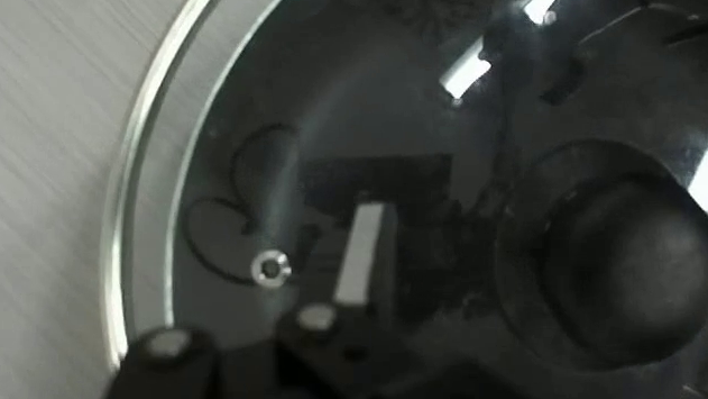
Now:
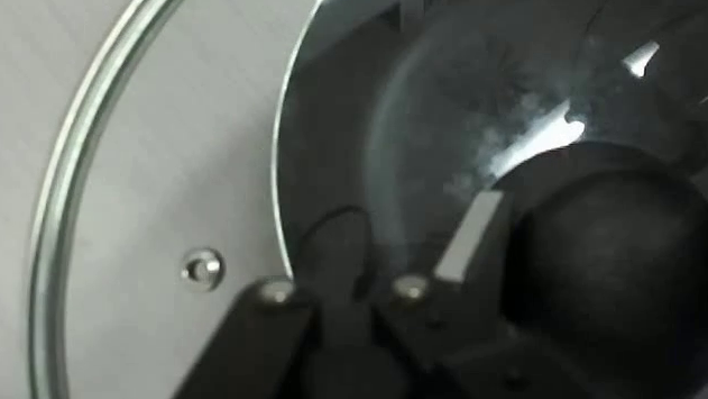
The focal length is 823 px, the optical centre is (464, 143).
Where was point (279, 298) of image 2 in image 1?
on the gripper
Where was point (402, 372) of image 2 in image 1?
on the gripper
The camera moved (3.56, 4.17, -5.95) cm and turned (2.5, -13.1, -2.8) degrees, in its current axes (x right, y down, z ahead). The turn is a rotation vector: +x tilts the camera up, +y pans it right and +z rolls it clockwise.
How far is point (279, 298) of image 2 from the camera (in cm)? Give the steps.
Match in image 1: it moves with the camera, so can't triangulate
Depth ≈ 12.0 cm
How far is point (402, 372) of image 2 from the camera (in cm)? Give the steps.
Match in image 1: it moves with the camera, so can't triangulate
Depth ≈ 10.9 cm
